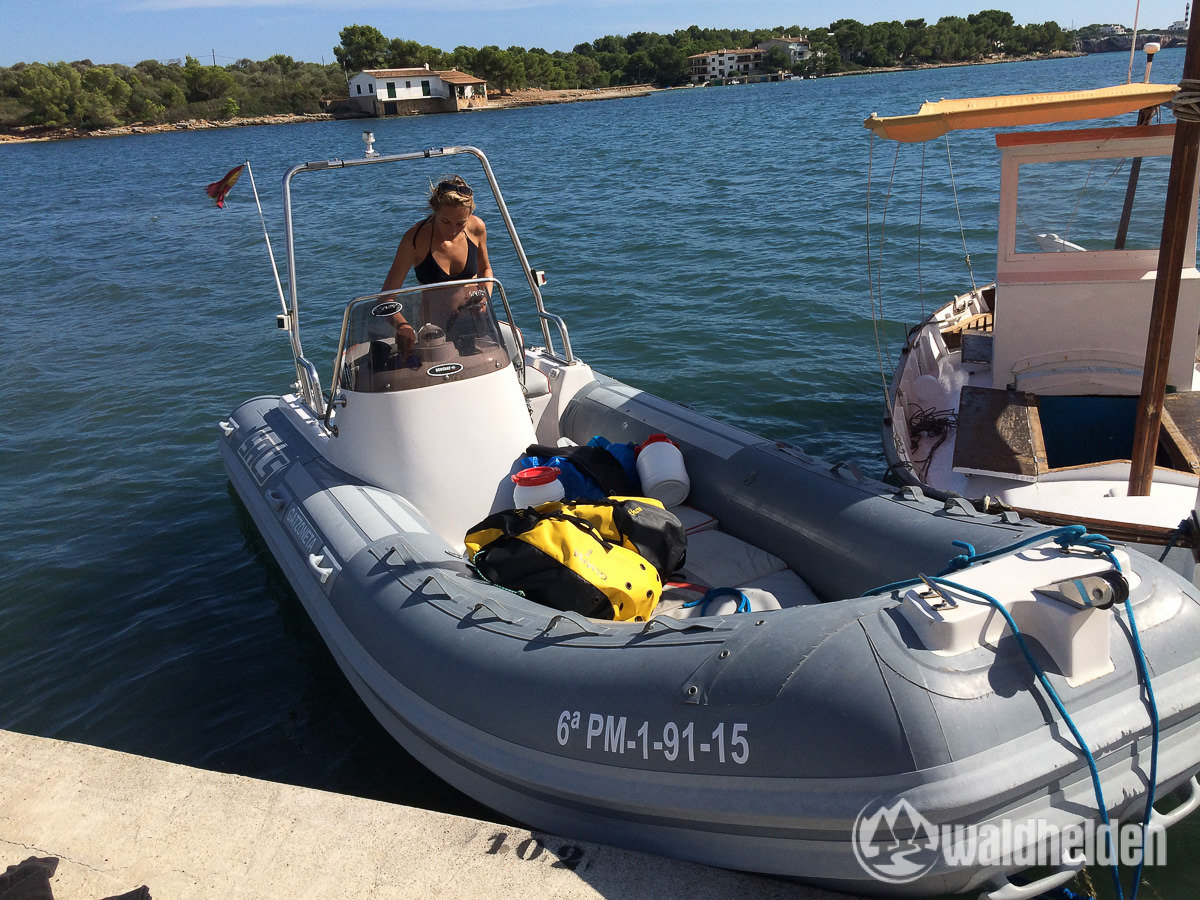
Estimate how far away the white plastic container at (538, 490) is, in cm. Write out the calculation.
Edge pixels: (513, 491), (564, 491)
Physical size ≈ 24.9 cm
Apparent size = 564 - 513 = 51 px
Focal length ≈ 910 px
Distance = focal length × physical size / apparent size = 910 × 24.9 / 51 = 444.3 cm
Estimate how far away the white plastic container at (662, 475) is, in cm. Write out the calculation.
Edge pixels: (651, 434), (671, 506)
Physical size ≈ 38.2 cm
Apparent size = √((671 - 651)² + (506 - 434)²) = 75 px
Distance = focal length × physical size / apparent size = 910 × 38.2 / 75 = 463.5 cm
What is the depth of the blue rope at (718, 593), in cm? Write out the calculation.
Edge pixels: (681, 606), (749, 601)
Physical size ≈ 27.6 cm
Apparent size = √((749 - 681)² + (606 - 601)²) = 68 px
Distance = focal length × physical size / apparent size = 910 × 27.6 / 68 = 369.4 cm
